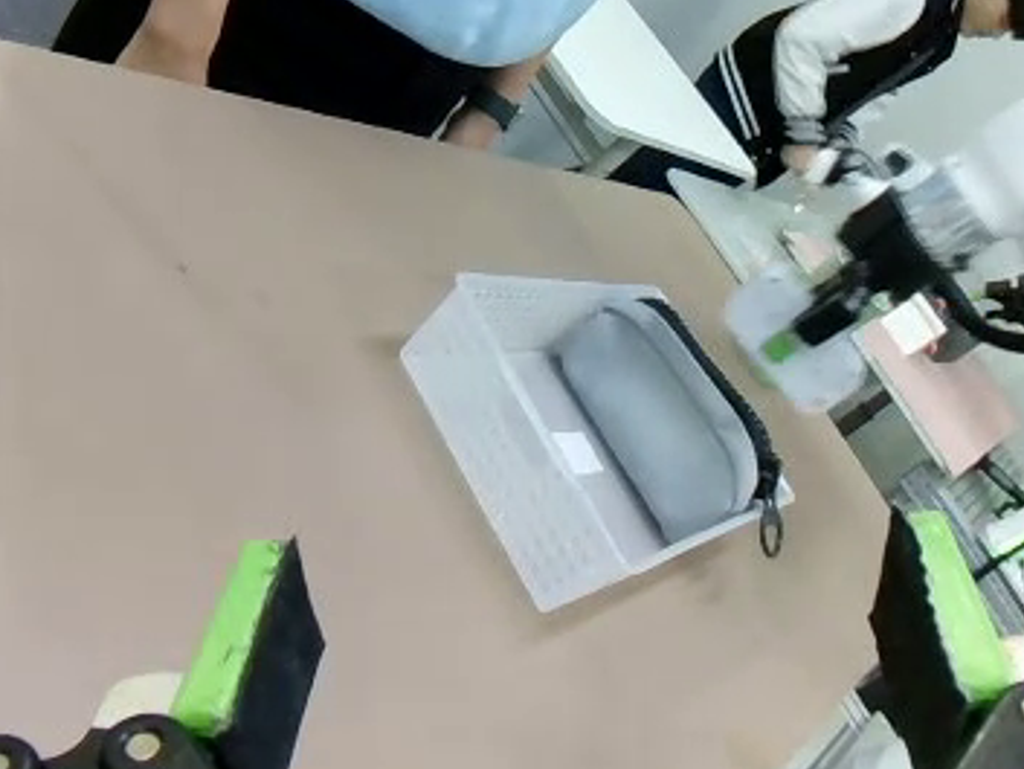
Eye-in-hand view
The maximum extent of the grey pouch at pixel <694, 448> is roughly 19 centimeters.
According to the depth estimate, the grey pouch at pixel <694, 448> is 75 centimeters from the camera.
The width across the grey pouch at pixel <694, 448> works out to 10 centimeters.
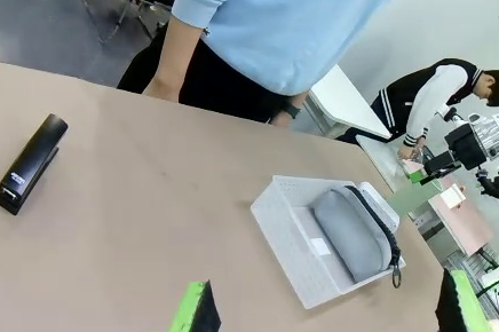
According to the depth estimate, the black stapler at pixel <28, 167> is 36 centimeters from the camera.
